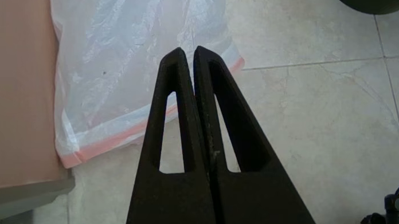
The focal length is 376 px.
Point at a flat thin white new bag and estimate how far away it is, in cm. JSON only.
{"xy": [131, 54], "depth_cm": 58.2}
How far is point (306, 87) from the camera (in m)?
0.699
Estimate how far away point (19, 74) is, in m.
0.461
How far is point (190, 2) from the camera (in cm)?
58.3
